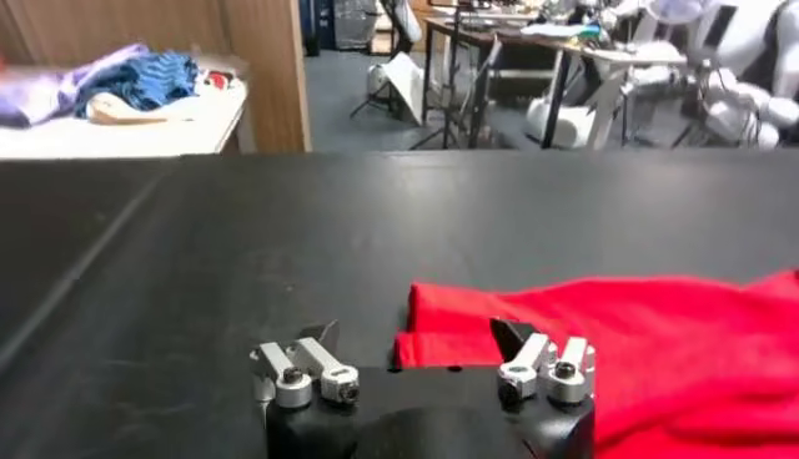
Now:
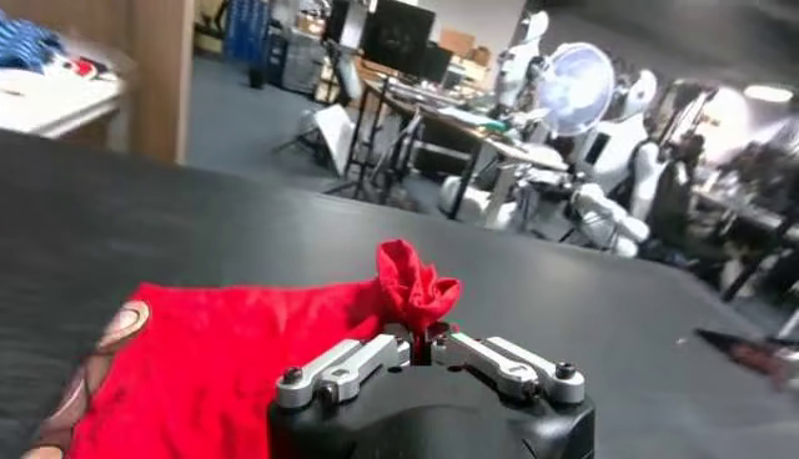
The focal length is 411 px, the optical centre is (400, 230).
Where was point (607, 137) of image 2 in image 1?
[732, 10]
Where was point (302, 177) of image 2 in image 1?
[384, 135]
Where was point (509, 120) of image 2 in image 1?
[597, 21]
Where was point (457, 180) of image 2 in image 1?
[543, 102]
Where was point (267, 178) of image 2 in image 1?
[354, 144]
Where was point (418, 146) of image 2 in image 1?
[491, 75]
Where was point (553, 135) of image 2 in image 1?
[664, 25]
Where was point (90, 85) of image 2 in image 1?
[227, 95]
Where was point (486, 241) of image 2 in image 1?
[658, 163]
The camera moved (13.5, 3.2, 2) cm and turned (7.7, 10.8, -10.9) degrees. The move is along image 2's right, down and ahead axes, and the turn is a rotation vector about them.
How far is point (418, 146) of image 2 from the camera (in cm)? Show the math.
Same point in image 1: (491, 75)
Lens distortion: small
With the camera's turn undone = (491, 75) rotated by (-7.7, -10.8, 10.9) degrees = (431, 150)
Parallax in x = 431 - 418 = 13 px
Pixels from centre = 431 - 400 = 31 px
Depth = (focal length * move right - pixels from centre * move ahead) / parallax = (411 * 13.5 - 31 * 2) / 13 = (5548.5 - 62) / 13 = 5486.5 / 13 = 422.0 cm
